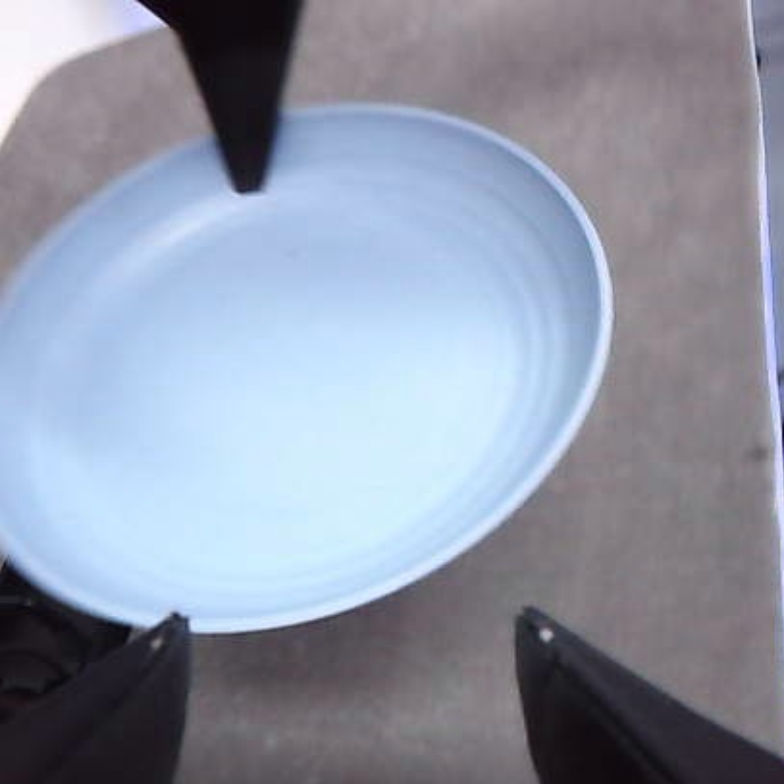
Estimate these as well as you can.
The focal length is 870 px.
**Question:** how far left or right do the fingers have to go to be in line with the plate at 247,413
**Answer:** left 34 mm

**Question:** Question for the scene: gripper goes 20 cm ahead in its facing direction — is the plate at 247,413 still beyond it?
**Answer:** no

